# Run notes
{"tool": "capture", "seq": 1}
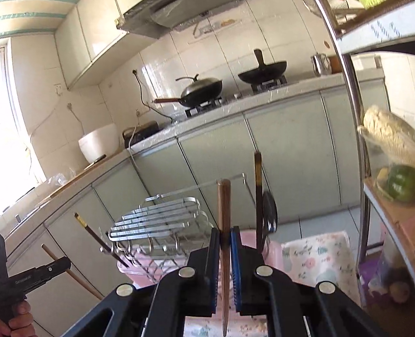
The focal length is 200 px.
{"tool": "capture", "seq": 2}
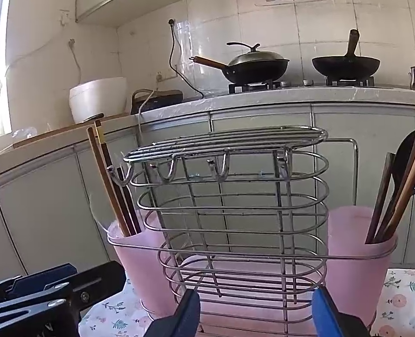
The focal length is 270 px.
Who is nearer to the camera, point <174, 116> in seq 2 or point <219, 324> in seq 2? I'd say point <219, 324> in seq 2.
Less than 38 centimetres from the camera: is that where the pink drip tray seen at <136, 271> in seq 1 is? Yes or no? yes
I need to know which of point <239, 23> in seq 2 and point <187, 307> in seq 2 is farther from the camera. Point <239, 23> in seq 2, by depth.
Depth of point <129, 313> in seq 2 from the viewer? Its depth is about 35.5 centimetres.
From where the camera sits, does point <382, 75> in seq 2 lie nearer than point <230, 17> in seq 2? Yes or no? yes
